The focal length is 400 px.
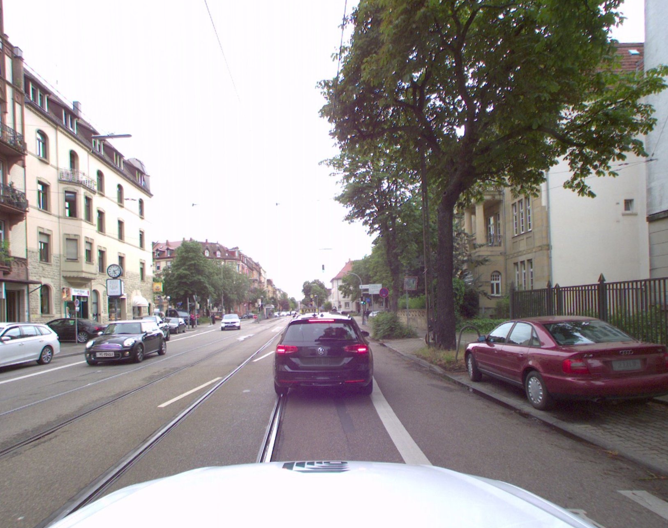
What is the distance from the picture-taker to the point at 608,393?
18.4 feet

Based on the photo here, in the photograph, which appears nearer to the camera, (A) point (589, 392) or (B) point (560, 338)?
(A) point (589, 392)

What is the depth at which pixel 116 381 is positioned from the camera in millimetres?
8752

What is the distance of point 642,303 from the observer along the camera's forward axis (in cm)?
1061

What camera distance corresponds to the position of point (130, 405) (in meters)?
6.33

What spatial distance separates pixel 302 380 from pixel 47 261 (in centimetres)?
2811

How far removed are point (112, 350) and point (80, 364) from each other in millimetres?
1437

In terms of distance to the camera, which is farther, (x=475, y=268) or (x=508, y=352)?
(x=475, y=268)

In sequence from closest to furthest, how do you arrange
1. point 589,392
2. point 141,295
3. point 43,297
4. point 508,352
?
1. point 589,392
2. point 508,352
3. point 43,297
4. point 141,295

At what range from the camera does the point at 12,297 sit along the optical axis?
2353 cm

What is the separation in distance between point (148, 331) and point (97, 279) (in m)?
23.2

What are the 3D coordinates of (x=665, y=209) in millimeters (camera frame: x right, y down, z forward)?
(12991, -1992, 16951)

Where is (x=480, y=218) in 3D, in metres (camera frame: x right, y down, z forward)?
(10.36, -3.01, 29.83)

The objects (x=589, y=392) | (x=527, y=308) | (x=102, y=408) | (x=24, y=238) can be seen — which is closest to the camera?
(x=589, y=392)

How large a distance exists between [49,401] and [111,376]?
3.11m

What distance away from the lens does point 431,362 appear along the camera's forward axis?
11.2 meters

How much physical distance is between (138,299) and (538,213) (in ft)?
118

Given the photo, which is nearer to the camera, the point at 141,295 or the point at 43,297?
the point at 43,297

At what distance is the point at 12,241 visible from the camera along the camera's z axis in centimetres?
2316

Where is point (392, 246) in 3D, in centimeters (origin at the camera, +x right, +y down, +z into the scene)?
(319, -87, 2300)

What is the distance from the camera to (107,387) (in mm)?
7961

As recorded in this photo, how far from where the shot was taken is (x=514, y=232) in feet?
94.0

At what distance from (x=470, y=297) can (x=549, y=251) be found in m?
6.13
